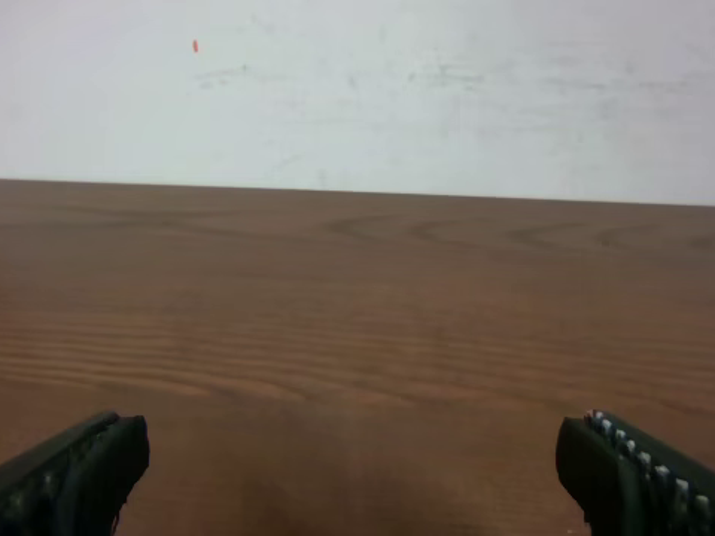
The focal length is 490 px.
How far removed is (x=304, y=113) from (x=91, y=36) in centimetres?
25.0

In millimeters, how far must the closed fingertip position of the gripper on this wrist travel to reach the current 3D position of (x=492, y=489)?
208

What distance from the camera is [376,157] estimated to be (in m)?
0.59

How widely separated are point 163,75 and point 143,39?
0.04 metres

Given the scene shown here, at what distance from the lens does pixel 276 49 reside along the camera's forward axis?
534mm

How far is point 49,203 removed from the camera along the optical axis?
568 mm

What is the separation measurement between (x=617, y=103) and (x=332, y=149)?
33.4 cm

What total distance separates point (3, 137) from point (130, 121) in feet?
0.56

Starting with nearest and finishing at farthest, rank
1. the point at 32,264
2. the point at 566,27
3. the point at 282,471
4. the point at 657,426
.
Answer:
the point at 282,471 → the point at 657,426 → the point at 32,264 → the point at 566,27

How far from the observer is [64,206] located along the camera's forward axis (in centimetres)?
56.1

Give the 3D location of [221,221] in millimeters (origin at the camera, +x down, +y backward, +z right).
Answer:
(-52, -538, -152)

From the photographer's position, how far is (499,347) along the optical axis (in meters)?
0.37

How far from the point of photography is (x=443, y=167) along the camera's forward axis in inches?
23.55

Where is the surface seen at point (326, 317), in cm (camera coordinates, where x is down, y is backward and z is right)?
(4.1, -39.4, -2.5)

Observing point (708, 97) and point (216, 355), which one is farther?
point (708, 97)

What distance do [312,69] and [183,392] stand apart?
0.39m

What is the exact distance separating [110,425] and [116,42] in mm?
576

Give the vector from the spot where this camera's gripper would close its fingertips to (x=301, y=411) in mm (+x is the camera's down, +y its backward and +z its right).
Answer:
(58, -215, -35)

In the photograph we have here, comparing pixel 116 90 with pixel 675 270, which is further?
pixel 116 90

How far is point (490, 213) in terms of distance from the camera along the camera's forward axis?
57.8 centimetres

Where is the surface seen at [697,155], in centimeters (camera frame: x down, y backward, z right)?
(-13.6, -58.1, 41.2)

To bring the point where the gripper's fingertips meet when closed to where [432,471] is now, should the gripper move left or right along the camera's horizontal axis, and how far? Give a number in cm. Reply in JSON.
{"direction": "right", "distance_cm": 4.4}

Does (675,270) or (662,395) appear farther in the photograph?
(675,270)

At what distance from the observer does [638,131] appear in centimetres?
56.7

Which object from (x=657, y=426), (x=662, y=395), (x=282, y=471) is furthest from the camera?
(x=662, y=395)

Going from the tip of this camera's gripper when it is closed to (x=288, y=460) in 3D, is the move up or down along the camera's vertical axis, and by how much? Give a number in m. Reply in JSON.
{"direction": "down", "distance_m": 0.077}

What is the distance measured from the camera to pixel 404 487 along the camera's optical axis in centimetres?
26.6
